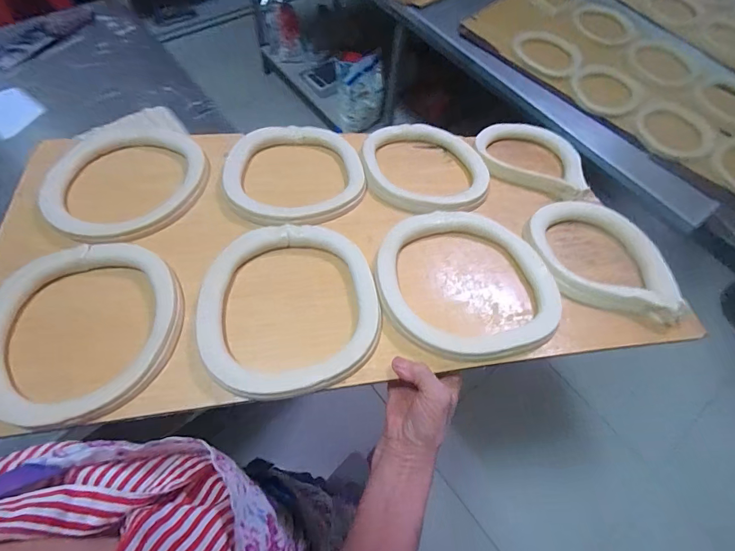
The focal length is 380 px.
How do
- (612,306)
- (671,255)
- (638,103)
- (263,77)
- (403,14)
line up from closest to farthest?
(612,306) → (638,103) → (403,14) → (671,255) → (263,77)

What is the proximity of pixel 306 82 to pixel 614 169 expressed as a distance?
1.601 metres

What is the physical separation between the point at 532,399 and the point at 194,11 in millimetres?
2910

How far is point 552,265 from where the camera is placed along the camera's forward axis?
17.37 inches

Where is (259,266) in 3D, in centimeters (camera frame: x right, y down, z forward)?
(-12.5, -1.1, 43.7)

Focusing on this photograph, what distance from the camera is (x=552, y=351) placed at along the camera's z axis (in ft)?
1.281

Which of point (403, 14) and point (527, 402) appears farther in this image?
point (527, 402)

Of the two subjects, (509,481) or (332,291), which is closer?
(332,291)

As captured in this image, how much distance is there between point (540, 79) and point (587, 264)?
2.595ft

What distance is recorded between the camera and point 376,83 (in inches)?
66.33

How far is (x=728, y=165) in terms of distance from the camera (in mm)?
883

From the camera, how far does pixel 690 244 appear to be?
1.796m

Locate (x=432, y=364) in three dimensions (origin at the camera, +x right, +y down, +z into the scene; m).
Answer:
(0.065, 0.089, 0.380)

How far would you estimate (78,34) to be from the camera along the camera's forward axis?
0.974m

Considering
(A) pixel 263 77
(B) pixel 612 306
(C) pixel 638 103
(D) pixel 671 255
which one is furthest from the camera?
(A) pixel 263 77

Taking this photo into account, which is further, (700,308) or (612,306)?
(700,308)

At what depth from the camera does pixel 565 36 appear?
1.055 m

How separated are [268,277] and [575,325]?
0.346m

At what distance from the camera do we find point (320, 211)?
1.554 feet

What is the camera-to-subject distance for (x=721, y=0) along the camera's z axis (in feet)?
4.182

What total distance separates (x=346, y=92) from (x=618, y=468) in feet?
6.714

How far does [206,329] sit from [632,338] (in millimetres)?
450

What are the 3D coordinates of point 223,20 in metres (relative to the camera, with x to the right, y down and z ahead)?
(-0.820, -1.450, 2.159)
